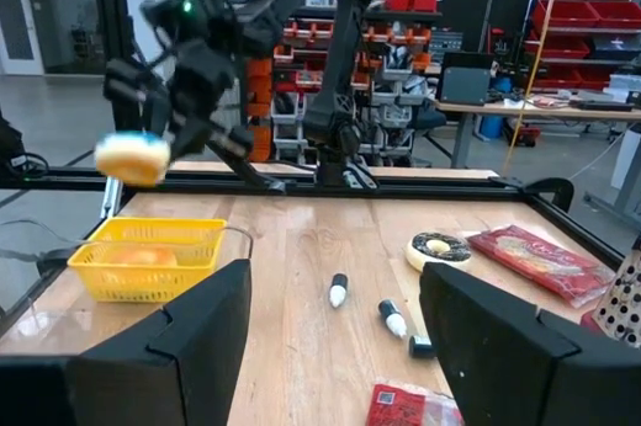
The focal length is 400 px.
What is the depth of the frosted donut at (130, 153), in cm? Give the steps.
True size ≈ 5.3 cm
Edges: (131, 132), (131, 184)
Apparent size = 184 − 132 = 52 px
Distance from the camera = focal length × true size / apparent size = 400 × 5.3 / 52 = 40.8 cm
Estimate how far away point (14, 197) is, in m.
2.559
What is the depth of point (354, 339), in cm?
40.0
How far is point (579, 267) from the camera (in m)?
0.506
